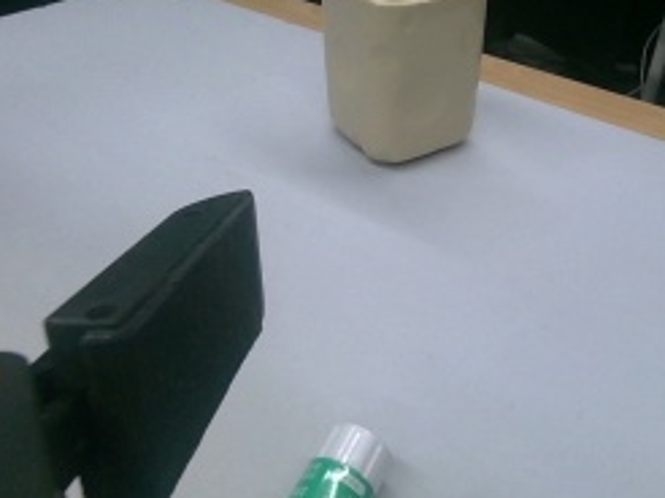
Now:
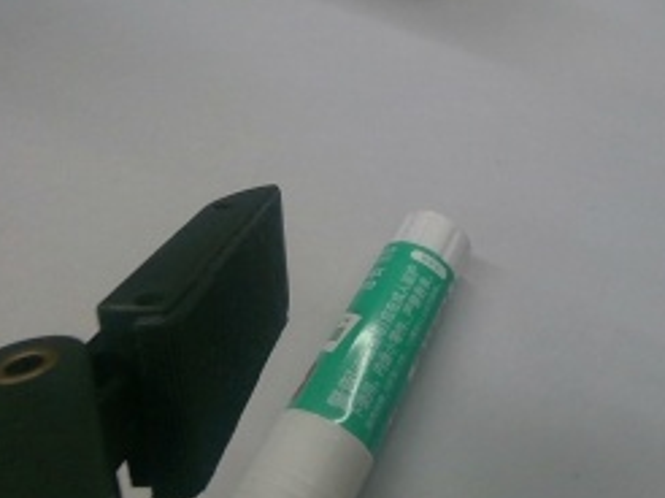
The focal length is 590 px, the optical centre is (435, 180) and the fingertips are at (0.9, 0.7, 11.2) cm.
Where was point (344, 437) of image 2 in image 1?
out of view
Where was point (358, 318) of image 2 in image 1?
out of view
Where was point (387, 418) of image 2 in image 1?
out of view
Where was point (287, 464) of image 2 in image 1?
out of view
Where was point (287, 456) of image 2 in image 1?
out of view
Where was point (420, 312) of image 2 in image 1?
out of view
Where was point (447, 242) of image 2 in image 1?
[368, 457]
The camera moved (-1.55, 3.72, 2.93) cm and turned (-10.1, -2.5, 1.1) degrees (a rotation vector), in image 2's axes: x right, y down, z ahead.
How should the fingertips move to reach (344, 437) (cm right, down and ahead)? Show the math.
Same point in image 1: out of view, so can't triangulate
Depth by eye: about 13.4 cm
Right of the camera = (x - centre x) * depth / focal length = (344 - 435) * 13.4 / 590 = -2.1 cm
Down from the camera = (y - centre y) * depth / focal length = (437 - 180) * 13.4 / 590 = 5.8 cm
Offset = (right, down, depth) - fingertips = (-2.1, 5.8, 13.4) - (0.9, 0.7, 11.2) = (-3.0, 5.1, 2.2) cm
If I closed now, would that point be between the fingertips? no
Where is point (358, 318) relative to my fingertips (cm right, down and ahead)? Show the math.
Same point in image 1: out of view, so can't triangulate
Depth by eye: about 15.5 cm
Right of the camera = (x - centre x) * depth / focal length = (358 - 435) * 15.5 / 590 = -2.0 cm
Down from the camera = (y - centre y) * depth / focal length = (318 - 180) * 15.5 / 590 = 3.6 cm
Offset = (right, down, depth) - fingertips = (-2.0, 3.6, 15.5) - (0.9, 0.7, 11.2) = (-2.9, 2.9, 4.3) cm
If I closed now, would that point be between the fingertips? no
